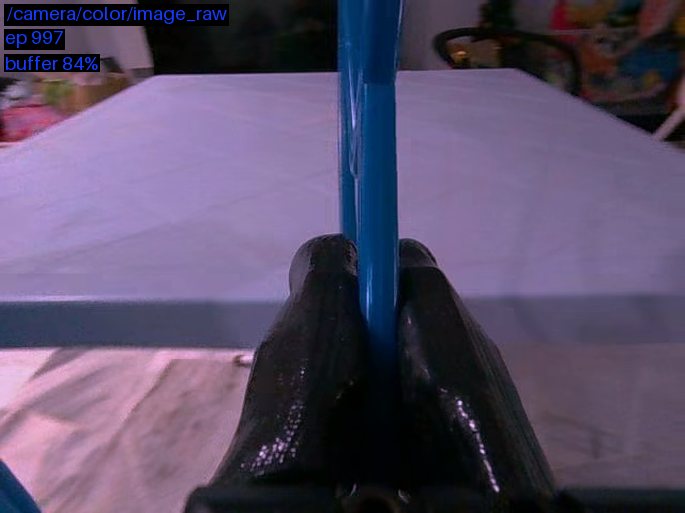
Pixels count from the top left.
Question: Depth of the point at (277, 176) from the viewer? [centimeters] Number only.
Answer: 41.4

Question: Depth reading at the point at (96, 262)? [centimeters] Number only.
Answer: 30.0

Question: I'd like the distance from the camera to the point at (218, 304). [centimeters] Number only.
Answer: 26.1

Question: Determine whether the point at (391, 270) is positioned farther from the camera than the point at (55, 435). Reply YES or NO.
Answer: NO

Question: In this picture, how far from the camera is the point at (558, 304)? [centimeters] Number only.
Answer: 25.3

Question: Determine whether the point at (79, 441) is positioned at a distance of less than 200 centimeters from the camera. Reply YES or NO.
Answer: YES

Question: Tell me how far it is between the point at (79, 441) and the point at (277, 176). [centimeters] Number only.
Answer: 96.4

